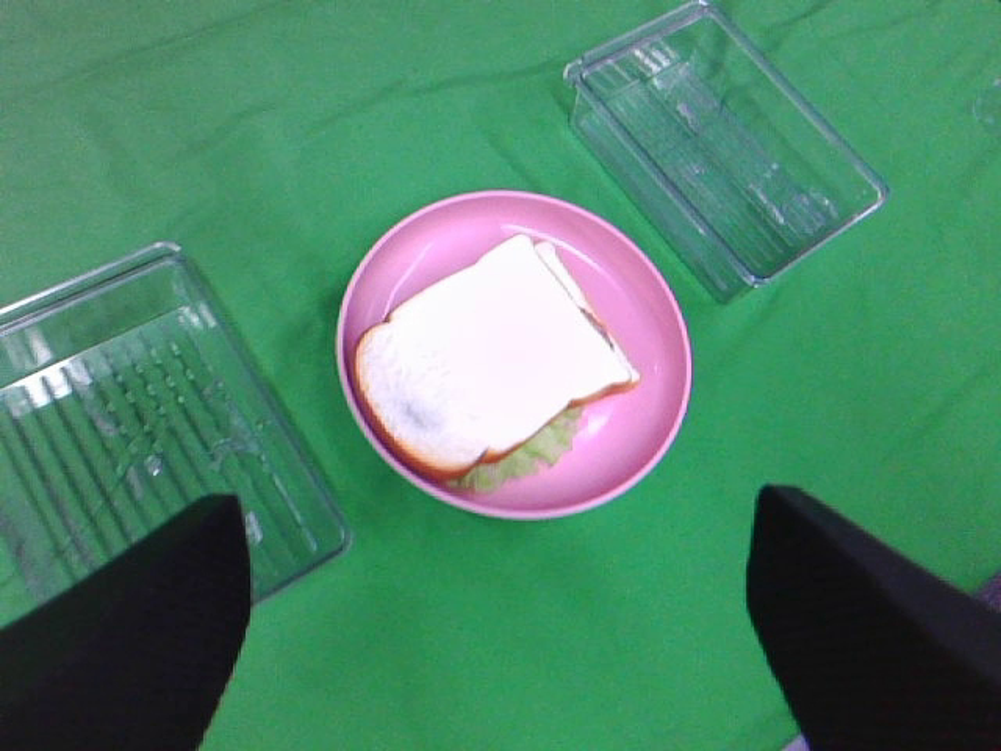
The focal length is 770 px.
| estimated width of the plate (inches) | 8 |
| the plate depth estimate (inches) | 18 |
| camera range to the bread slice (inches) | 17 |
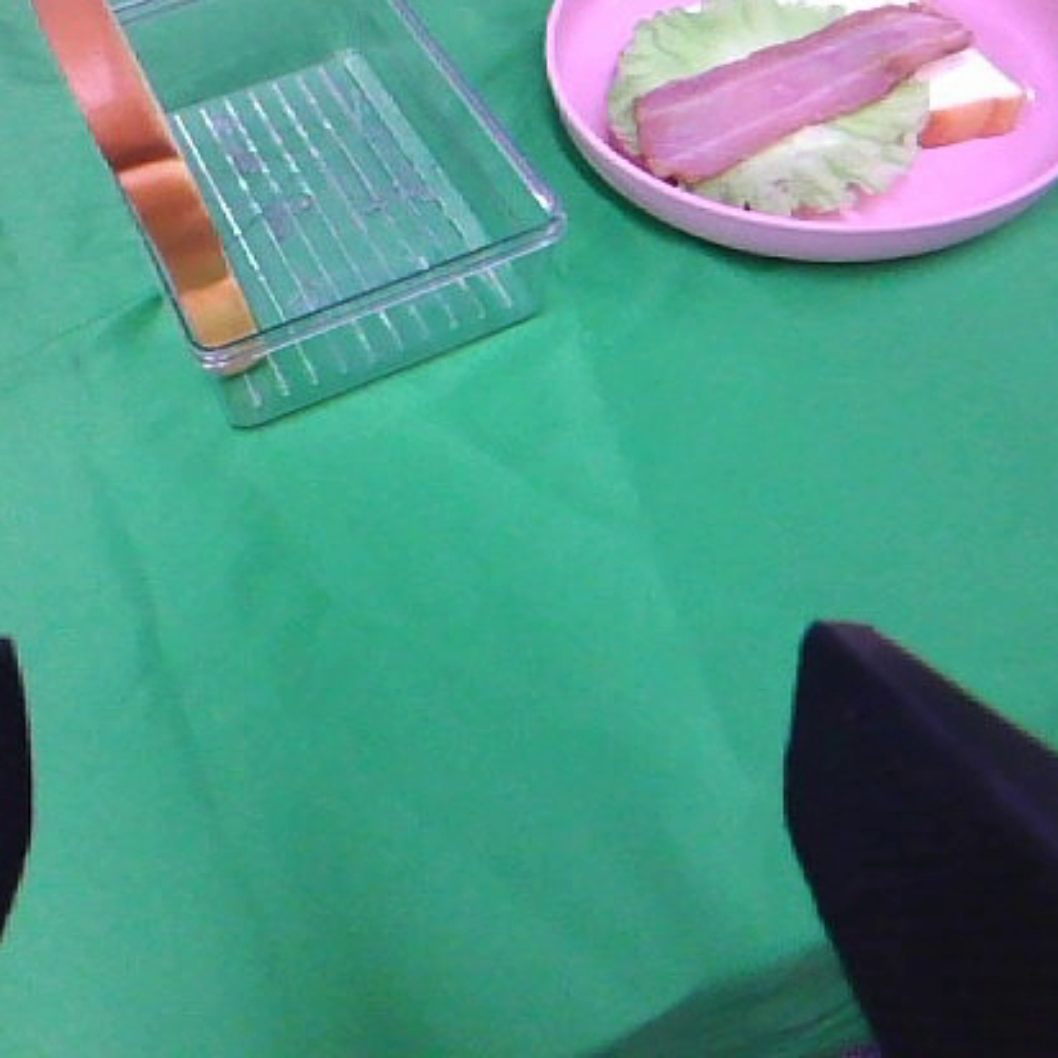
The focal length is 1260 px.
| the strip located at (702,121) depth estimate (inches) | 18 |
| camera range to the toy bread slice located at (977,101) (inches) | 19 |
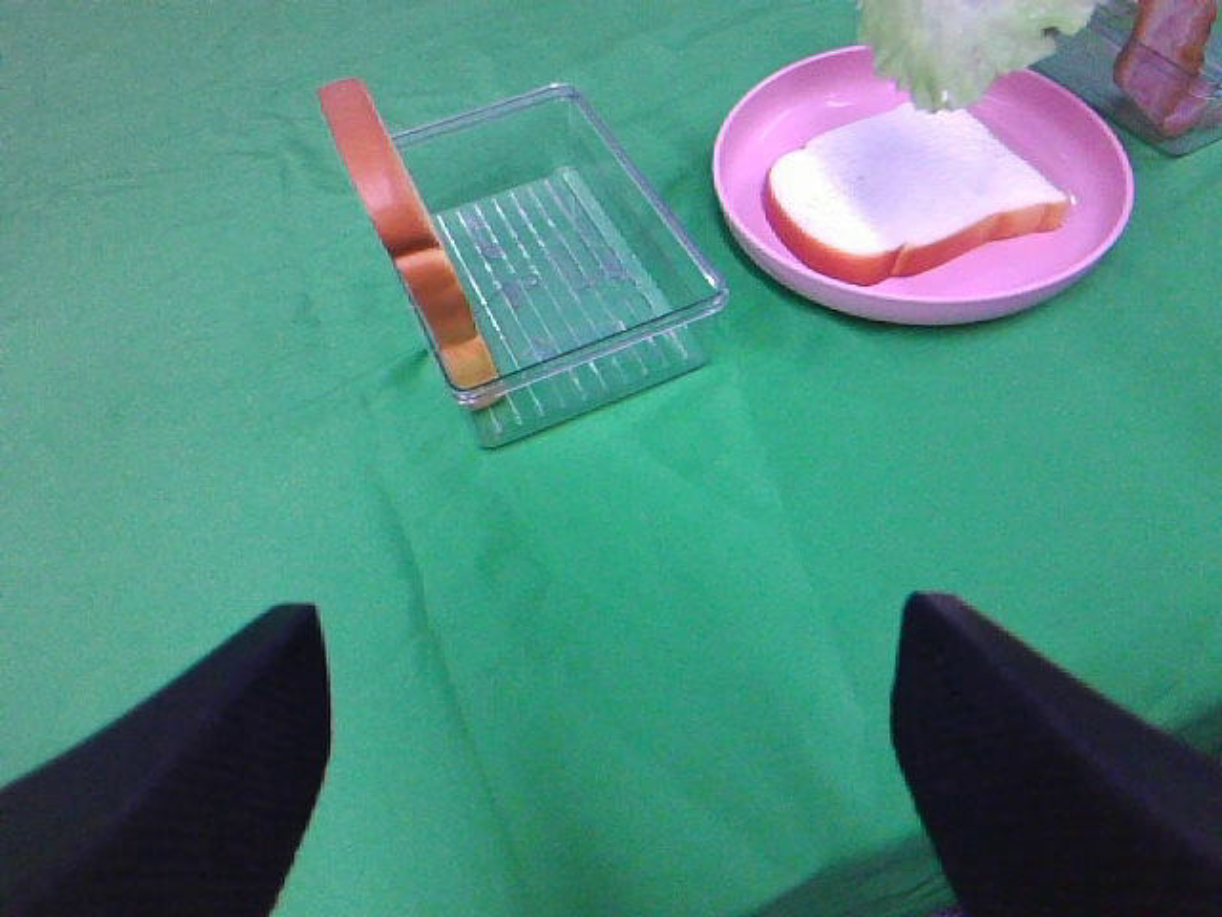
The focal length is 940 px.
| the bread slice located at (902,190) depth estimate (inches) | 19 |
| camera range to the plate (inches) | 22 |
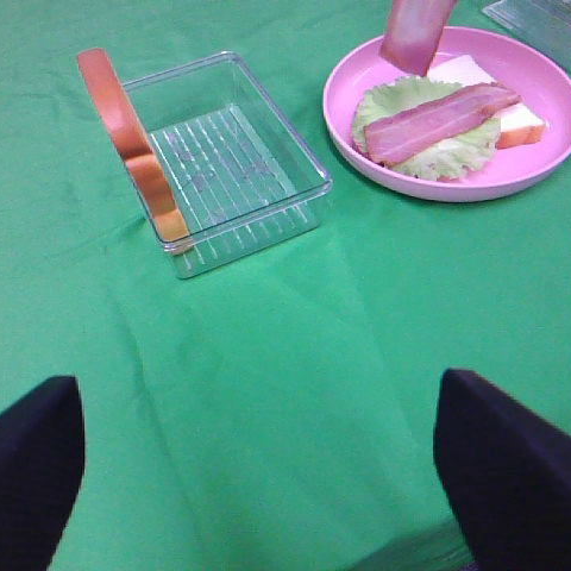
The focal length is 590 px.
| the plate depth estimate (inches) | 21 |
| camera range to the strip located at (400,136) (inches) | 18 |
